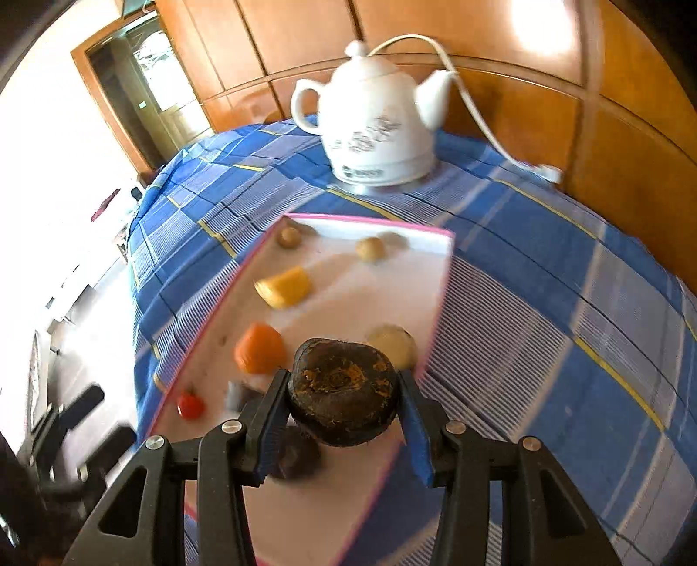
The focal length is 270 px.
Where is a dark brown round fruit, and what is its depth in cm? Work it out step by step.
Location: (342, 385)
Opposite edges: (287, 386), (397, 401)
Size in the image = √((397 - 287)² + (401 - 386)²) = 111 px
Actual size ≈ 4.5 cm
Distance from the camera = focal length × actual size / size in the image = 270 × 4.5 / 111 = 10.9 cm
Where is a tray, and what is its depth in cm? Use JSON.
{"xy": [308, 521], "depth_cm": 14.3}
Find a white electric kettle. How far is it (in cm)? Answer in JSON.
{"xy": [376, 126], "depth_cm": 24.8}
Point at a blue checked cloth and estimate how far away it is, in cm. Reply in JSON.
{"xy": [565, 335], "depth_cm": 17.4}
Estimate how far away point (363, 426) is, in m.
0.10
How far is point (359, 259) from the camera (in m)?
0.26
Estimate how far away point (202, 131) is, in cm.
314.4
